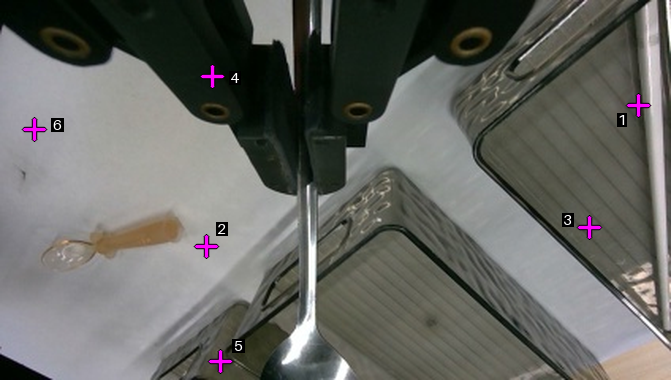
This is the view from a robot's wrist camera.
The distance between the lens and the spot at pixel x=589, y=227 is 23.2 cm.
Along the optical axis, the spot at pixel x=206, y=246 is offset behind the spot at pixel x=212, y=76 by 22.5 cm.
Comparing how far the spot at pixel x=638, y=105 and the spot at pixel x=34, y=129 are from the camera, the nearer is the spot at pixel x=638, y=105.
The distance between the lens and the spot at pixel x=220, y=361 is 25.3 cm.
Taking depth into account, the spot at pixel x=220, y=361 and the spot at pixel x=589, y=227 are 27.8 cm apart.
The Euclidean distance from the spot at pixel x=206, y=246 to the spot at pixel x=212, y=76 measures 25.0 cm.
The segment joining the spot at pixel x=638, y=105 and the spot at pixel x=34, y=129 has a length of 40.4 cm.
